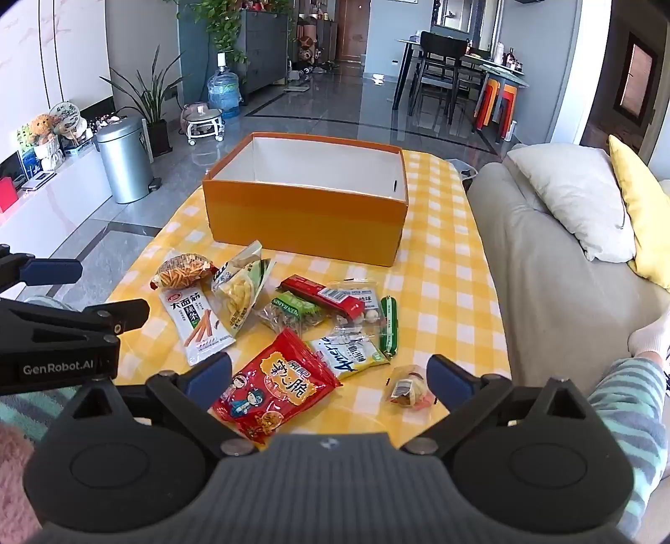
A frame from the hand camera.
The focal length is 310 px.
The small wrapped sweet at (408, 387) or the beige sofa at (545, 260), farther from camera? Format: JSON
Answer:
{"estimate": "beige sofa"}
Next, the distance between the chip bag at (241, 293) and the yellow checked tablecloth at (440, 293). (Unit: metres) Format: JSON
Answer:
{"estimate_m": 0.281}
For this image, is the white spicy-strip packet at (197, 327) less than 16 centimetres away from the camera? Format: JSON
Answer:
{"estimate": false}
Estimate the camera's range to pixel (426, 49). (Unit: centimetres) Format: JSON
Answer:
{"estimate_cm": 217.7}
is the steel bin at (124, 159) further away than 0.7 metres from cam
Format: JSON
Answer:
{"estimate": true}
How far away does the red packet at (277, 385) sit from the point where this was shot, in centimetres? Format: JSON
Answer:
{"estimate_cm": 30.7}
